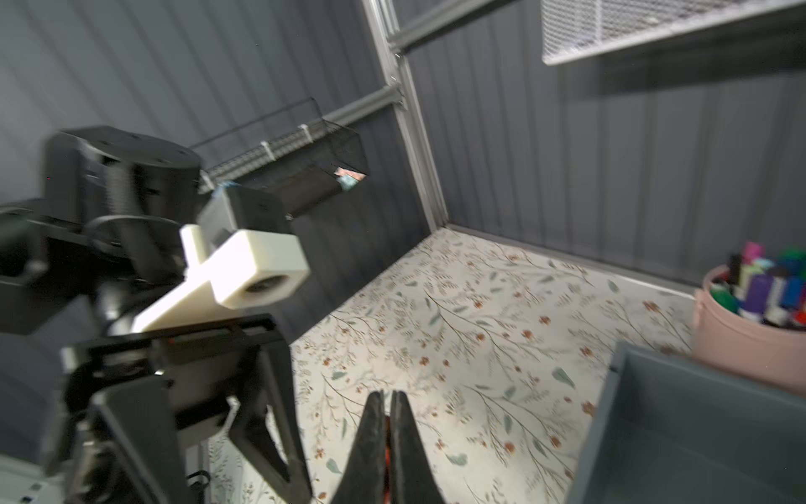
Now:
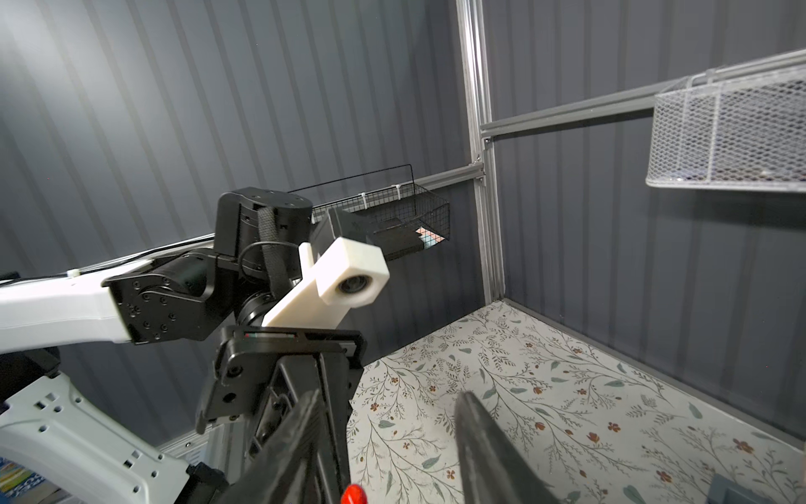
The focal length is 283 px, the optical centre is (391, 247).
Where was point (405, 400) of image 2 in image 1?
[356, 347]
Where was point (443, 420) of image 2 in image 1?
[393, 356]
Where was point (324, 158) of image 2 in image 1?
[204, 107]
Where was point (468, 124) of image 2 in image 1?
[373, 38]
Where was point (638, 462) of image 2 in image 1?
[564, 345]
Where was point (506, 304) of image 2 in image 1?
[448, 230]
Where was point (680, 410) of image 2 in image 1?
[600, 289]
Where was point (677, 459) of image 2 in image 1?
[597, 333]
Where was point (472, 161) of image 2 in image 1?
[387, 83]
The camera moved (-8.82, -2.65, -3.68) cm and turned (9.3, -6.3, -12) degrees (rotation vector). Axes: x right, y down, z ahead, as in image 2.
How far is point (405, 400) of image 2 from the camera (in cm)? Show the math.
Same point in image 1: (356, 347)
Lens distortion: small, but non-square pixels can throw off triangulation
Estimated depth ≈ 58.8 cm
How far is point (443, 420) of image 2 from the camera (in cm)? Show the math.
Same point in image 1: (393, 356)
Lens distortion: small, but non-square pixels can throw off triangulation
Estimated depth ≈ 53.0 cm
